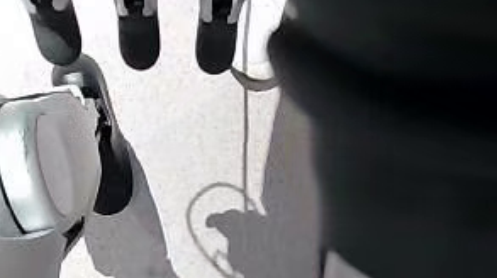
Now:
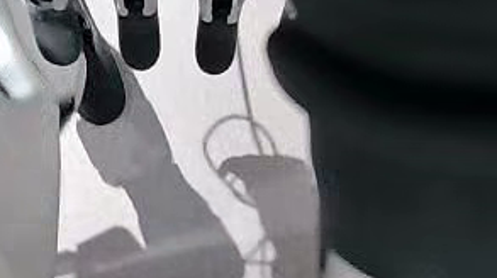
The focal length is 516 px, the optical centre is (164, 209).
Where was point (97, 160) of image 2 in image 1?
[91, 243]
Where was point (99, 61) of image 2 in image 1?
[110, 155]
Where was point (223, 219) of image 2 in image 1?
out of view
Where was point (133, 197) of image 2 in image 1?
out of view
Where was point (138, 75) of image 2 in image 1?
[145, 171]
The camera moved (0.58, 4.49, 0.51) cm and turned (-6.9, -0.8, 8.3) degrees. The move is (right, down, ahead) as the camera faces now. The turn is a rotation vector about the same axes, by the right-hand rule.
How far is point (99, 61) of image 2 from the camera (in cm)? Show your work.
Match in image 1: (110, 155)
Lens distortion: small
Without the rotation = (110, 155) rotated by (6.9, 0.8, -8.3) degrees = (104, 99)
Parallax in y = 99 - 61 = 38 px
Pixels from centre = 99 - 209 = -110 px
Depth = (focal length · move down - pixels from centre · move ahead) / parallax = (516 · 4.49 - (-110) · 0.51) / 38 = (2316.84 - (-56.1)) / 38 = 2372.94 / 38 = 62.4 cm
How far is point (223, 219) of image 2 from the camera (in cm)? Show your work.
Match in image 1: out of view, so can't triangulate
Depth ≈ 73.1 cm
